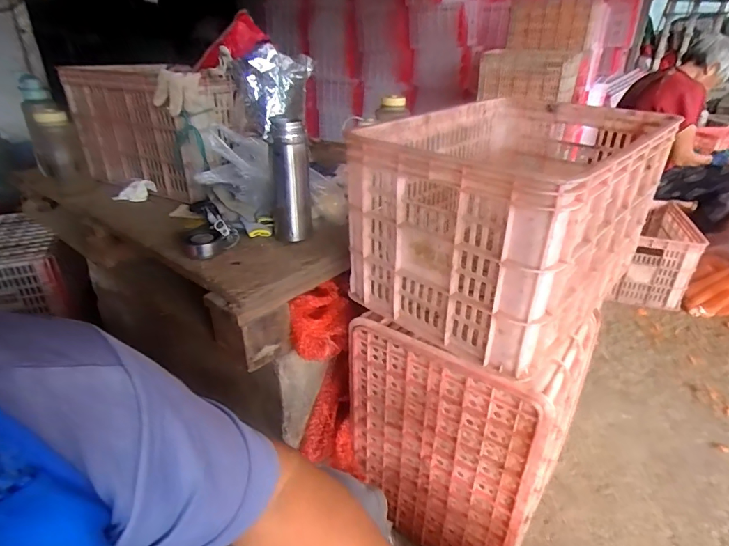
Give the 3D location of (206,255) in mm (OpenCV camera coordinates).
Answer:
(-283, -31, 785)

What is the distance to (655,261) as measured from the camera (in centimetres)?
155.4

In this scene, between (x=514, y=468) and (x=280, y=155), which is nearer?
(x=514, y=468)

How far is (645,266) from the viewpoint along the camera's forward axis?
1583mm

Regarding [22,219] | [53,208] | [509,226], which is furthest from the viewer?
[22,219]

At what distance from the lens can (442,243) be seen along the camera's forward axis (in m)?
0.58

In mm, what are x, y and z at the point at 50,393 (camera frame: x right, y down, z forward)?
(-142, 55, 198)

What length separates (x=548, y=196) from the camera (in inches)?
18.27

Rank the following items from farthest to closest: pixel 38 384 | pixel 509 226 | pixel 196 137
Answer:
pixel 196 137, pixel 509 226, pixel 38 384

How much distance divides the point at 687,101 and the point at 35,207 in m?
2.30

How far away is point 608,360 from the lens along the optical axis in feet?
4.67

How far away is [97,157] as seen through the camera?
3.754 ft

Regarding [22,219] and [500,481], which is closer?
[500,481]

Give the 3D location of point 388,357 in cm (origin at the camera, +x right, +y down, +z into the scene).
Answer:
(4.0, 14.0, 72.3)

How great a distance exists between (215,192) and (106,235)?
0.27 m

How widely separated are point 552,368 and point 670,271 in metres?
1.24

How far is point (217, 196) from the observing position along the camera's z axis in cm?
89.0

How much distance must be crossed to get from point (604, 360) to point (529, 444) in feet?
3.19

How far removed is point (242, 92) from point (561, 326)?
2.605 feet

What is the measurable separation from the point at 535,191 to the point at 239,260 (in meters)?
0.52

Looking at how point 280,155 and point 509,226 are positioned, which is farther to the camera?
point 280,155

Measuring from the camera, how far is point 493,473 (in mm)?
691

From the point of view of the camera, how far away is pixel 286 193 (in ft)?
2.64
